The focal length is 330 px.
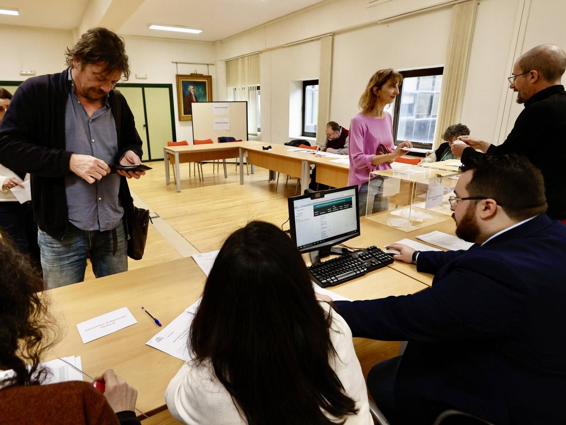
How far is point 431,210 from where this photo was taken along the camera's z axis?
265 cm

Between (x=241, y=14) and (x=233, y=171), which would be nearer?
(x=241, y=14)

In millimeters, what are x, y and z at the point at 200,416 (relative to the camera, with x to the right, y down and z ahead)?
(-189, 459, 748)

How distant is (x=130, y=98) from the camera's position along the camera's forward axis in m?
8.30

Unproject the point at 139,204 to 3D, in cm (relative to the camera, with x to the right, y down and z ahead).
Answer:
(-228, -12, 504)

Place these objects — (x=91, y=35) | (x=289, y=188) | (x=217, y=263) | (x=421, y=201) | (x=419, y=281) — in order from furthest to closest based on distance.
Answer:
(x=289, y=188) > (x=421, y=201) > (x=419, y=281) > (x=91, y=35) > (x=217, y=263)

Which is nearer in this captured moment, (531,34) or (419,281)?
(419,281)

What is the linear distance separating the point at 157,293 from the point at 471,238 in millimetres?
1292

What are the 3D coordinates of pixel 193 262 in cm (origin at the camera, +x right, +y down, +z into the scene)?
(-46, 25, 166)

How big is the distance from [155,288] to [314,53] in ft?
21.0

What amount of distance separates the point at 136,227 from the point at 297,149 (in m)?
4.43

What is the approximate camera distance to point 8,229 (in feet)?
6.80

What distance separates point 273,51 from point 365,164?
239 inches

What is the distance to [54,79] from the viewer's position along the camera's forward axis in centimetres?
127

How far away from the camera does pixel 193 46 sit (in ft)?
29.3

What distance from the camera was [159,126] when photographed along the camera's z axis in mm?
8918

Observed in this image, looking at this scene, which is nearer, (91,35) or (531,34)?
(91,35)

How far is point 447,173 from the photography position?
247 cm

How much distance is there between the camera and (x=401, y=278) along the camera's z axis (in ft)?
5.36

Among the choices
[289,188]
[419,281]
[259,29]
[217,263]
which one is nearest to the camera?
[217,263]

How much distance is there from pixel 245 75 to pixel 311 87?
216cm

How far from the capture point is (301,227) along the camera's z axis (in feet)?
5.21

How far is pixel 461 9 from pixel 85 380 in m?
5.31
